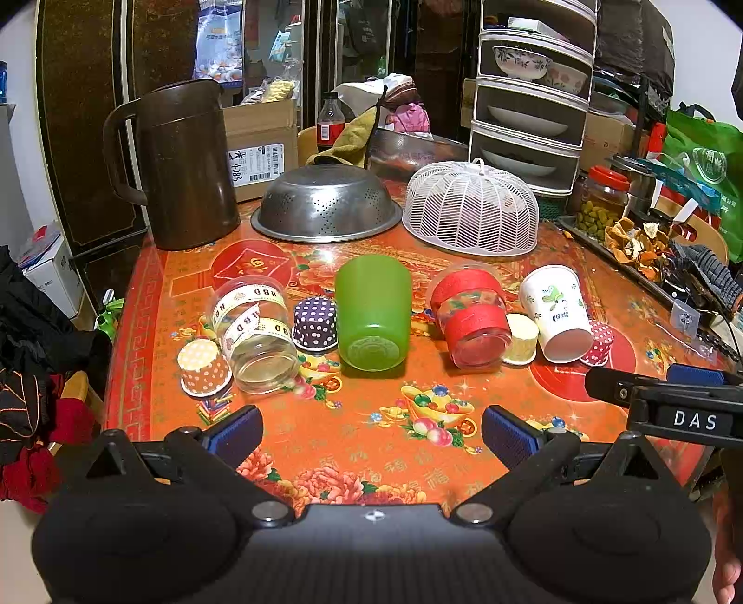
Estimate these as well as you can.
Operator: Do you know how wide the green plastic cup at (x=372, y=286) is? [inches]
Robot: 2.4 inches.
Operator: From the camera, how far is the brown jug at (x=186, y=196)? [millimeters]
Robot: 437 millimeters.
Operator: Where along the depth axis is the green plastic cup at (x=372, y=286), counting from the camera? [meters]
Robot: 0.282 meters.
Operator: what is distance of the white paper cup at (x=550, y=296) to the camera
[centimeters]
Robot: 29.8 centimeters.
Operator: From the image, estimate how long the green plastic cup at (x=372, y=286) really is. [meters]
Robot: 0.101 meters.
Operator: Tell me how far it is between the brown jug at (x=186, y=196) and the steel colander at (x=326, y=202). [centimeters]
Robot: 21.4 centimeters.
